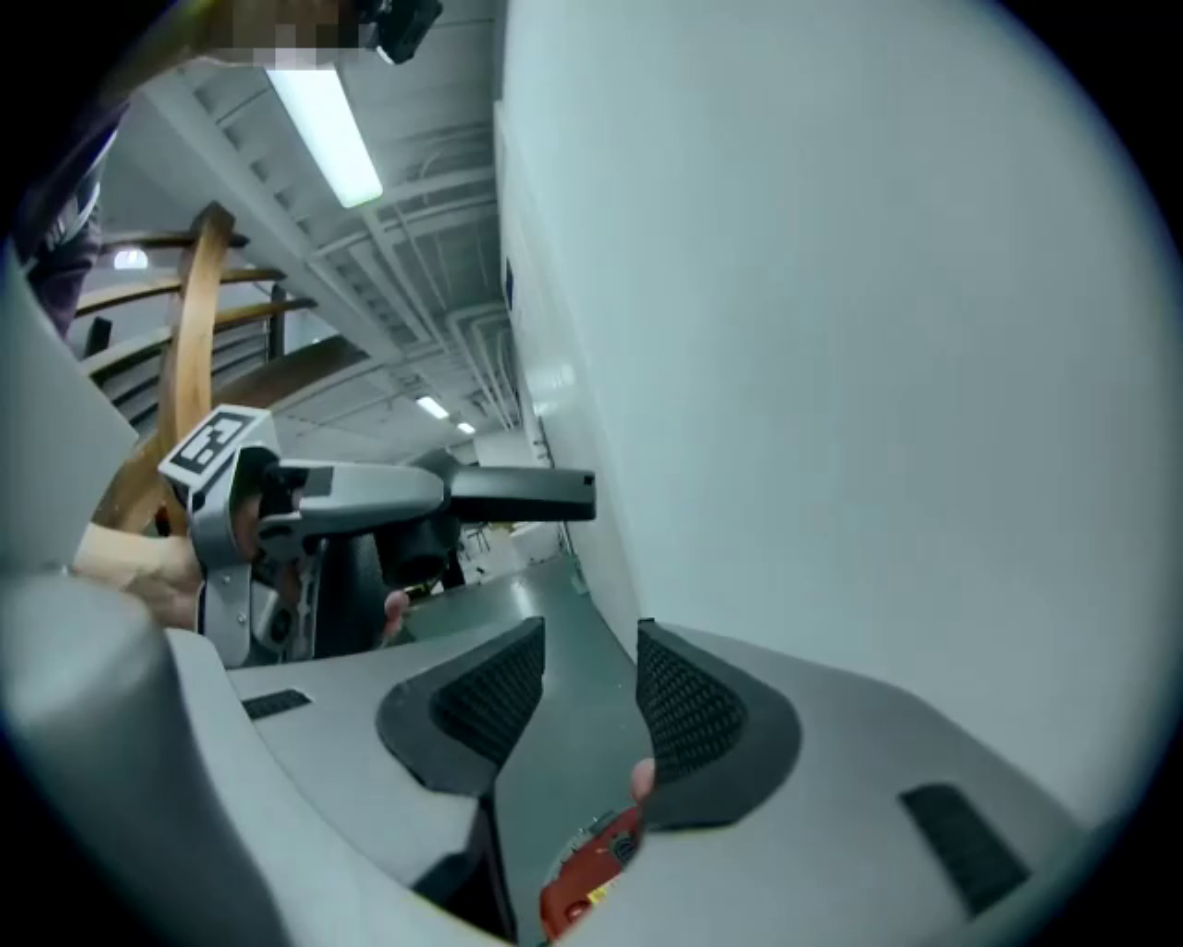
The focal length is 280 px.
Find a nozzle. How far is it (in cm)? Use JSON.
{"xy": [522, 489], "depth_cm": 17.7}
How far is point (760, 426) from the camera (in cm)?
20.2
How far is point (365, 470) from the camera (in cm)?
12.0
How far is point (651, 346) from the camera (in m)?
0.320
